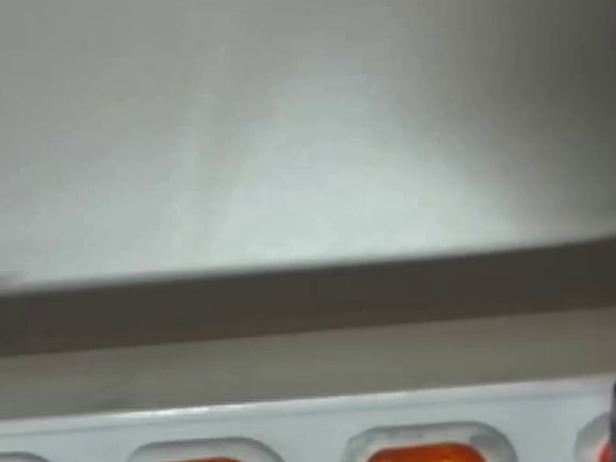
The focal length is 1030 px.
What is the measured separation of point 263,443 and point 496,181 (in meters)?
0.07

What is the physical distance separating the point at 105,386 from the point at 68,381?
0.033 ft

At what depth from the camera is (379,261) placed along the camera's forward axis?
20.4 centimetres

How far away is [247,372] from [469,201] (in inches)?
2.08

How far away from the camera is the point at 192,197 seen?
0.685ft

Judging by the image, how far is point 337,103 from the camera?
19.5cm

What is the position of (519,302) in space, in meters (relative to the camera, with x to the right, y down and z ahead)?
(0.042, 0.014, 0.201)

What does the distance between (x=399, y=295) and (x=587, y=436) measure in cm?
5.2

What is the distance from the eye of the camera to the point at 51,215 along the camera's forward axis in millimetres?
217

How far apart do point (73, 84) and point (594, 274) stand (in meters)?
0.10

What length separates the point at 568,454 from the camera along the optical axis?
6.75 inches

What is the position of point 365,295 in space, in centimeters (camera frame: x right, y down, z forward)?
(1.2, 1.3, 20.8)

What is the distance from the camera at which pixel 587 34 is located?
0.18 meters

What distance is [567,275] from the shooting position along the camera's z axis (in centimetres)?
19.7

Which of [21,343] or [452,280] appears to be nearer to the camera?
[452,280]

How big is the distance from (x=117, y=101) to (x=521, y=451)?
0.327 feet

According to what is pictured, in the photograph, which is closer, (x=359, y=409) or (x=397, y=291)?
(x=359, y=409)

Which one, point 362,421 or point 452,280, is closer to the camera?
point 362,421

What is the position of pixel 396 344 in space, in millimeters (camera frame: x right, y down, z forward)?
(17, 21, 194)

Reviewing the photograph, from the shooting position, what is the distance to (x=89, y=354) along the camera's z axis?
21.7 cm

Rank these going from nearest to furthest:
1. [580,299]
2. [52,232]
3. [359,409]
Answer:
[359,409] → [580,299] → [52,232]

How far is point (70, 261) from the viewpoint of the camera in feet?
0.72

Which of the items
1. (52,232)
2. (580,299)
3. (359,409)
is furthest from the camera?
(52,232)
